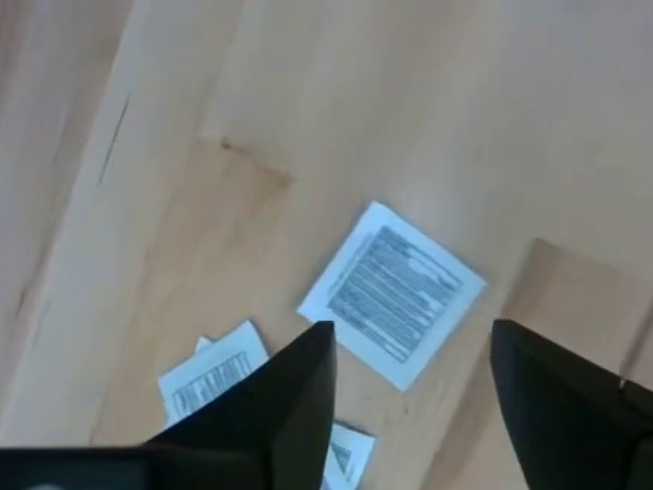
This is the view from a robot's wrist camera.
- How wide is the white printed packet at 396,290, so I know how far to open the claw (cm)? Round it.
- 5 centimeters.
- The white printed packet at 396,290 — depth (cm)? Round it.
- 17 centimeters.
